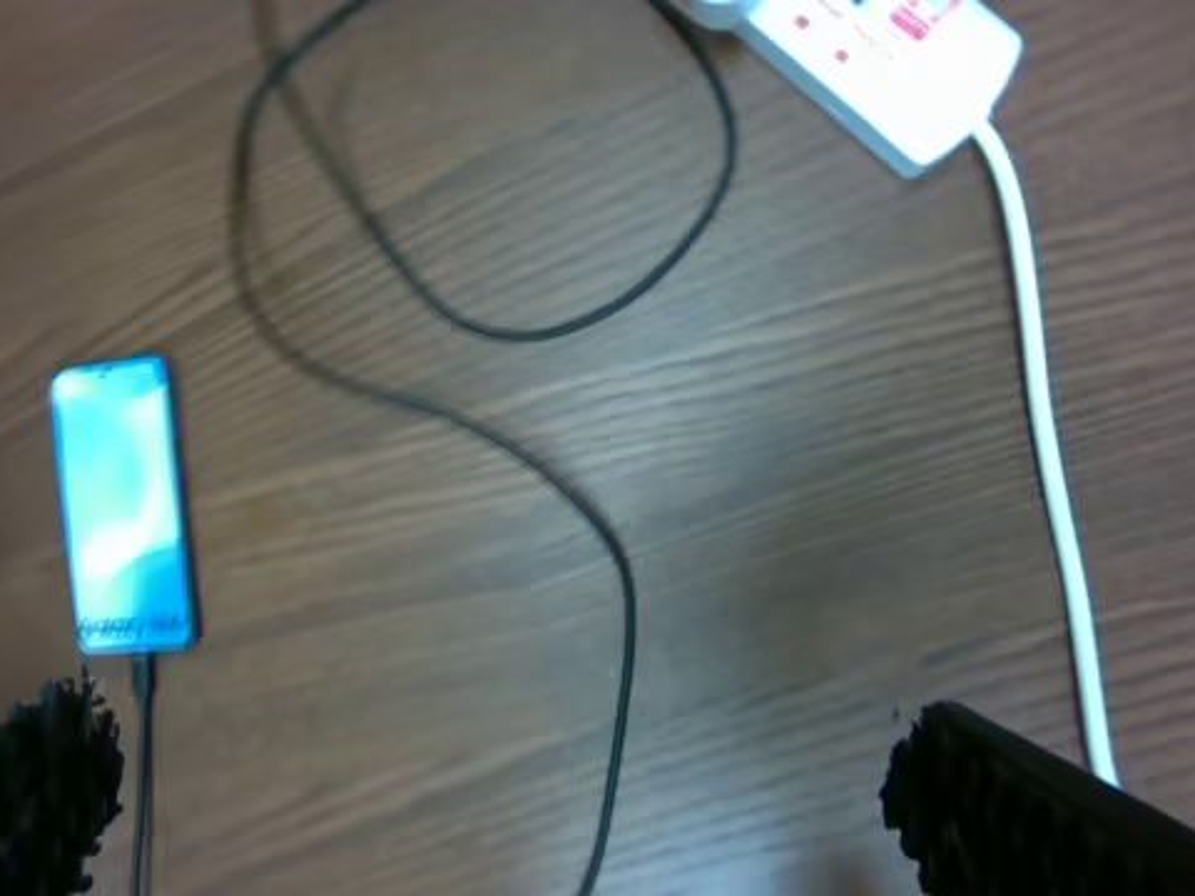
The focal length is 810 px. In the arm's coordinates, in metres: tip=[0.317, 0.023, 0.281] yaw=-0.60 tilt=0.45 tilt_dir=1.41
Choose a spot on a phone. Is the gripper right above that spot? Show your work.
Phone: at (128, 558)
Going straight down, the gripper lands at: (651, 505)
Gap right in the picture ≈ -0.280 m
Gap up in the picture ≈ -0.035 m
Picture right, in the arm's axes = (cos(yaw), sin(yaw)) = (cos(-0.60), sin(-0.60)) = (0.825, -0.565)
Picture up, in the arm's axes = (-sin(yaw), cos(yaw)) = (0.565, 0.825)
Move = gap right × picture right + gap up × picture up = -0.280 × (0.825, -0.565) + (-0.035) × (0.565, 0.825) = (-0.251, 0.129) m
New position = tip + move = (0.317, 0.023) + (-0.251, 0.129) = (0.066, 0.152) m
Distance to move = √((-0.251)² + 0.129²) = 0.282 m
Lined up (within 0.02 m)? 0.282 ≥ 0.02, so no
